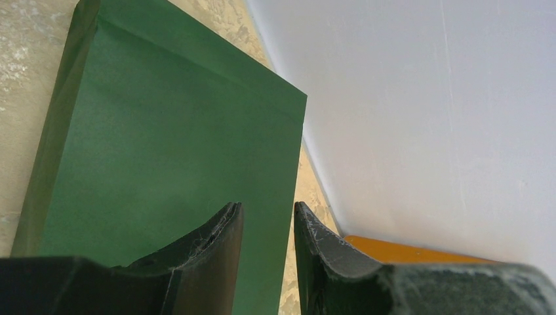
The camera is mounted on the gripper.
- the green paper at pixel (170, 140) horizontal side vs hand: Left
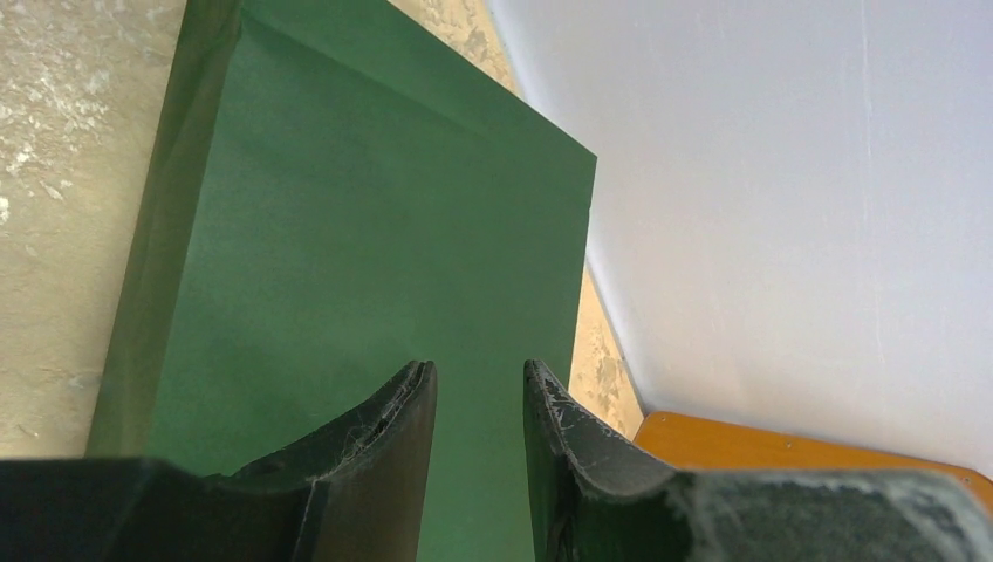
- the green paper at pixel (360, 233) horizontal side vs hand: Left
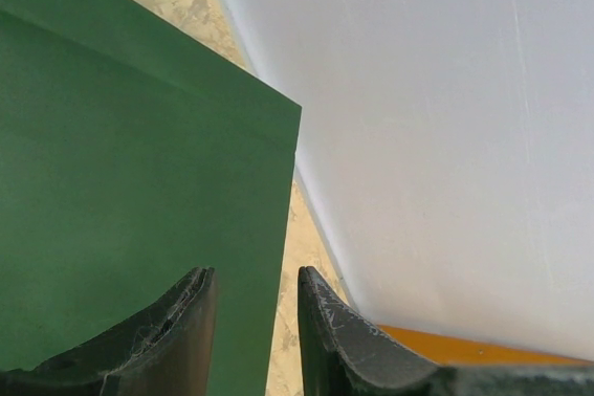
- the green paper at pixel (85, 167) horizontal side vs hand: Left
